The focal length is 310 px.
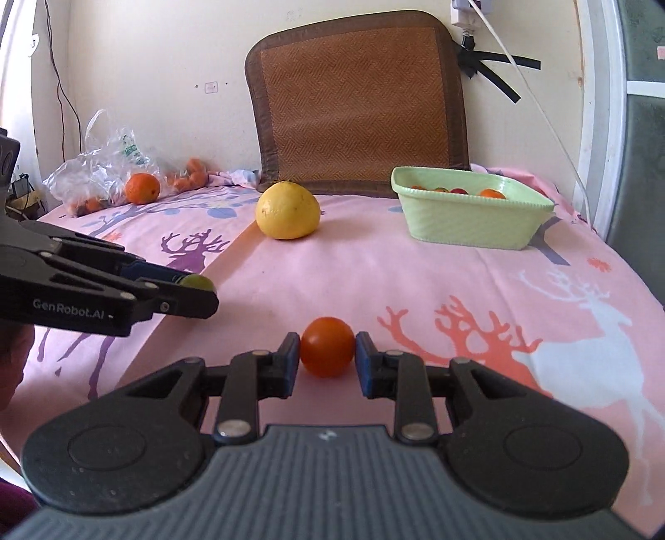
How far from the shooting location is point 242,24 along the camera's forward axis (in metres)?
0.459

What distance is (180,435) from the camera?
51 mm

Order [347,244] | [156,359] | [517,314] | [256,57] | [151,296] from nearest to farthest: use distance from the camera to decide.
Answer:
[151,296] < [156,359] < [517,314] < [347,244] < [256,57]

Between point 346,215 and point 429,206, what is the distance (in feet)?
0.411

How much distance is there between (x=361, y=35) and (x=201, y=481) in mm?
583

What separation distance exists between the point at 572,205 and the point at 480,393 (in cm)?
62.2

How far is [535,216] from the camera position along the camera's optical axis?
0.799ft

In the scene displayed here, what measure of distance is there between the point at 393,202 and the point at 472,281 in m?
0.228

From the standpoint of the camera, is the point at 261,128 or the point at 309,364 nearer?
the point at 309,364

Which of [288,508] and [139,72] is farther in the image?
[139,72]

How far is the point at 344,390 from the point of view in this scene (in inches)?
5.67

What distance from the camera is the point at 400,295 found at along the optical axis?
216 mm

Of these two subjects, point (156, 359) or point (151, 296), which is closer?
point (151, 296)

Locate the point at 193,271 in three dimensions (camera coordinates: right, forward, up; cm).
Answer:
(-11.9, 26.1, -0.3)

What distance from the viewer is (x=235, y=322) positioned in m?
0.197

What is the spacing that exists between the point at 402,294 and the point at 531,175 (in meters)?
0.418

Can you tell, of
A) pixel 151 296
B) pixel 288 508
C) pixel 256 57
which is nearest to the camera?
pixel 288 508

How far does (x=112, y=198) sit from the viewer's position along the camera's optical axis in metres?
0.510

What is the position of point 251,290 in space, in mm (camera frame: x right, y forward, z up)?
(-57, 230, -17)

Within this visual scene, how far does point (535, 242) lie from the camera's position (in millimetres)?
287

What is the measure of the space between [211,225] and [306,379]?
27.8 centimetres

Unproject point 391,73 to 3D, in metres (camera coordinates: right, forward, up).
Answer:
(0.111, 0.445, 0.330)

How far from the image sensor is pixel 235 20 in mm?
457
